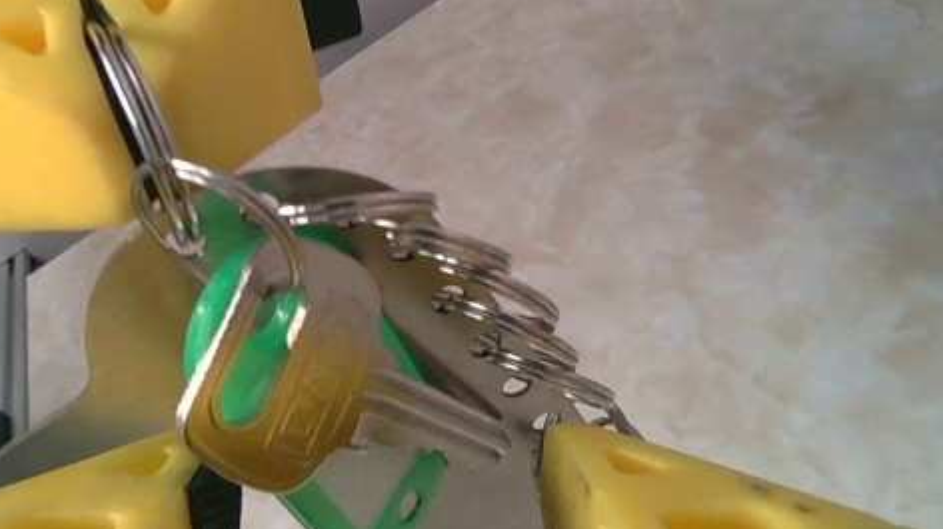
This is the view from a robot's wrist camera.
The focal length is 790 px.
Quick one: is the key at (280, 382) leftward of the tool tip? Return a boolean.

True

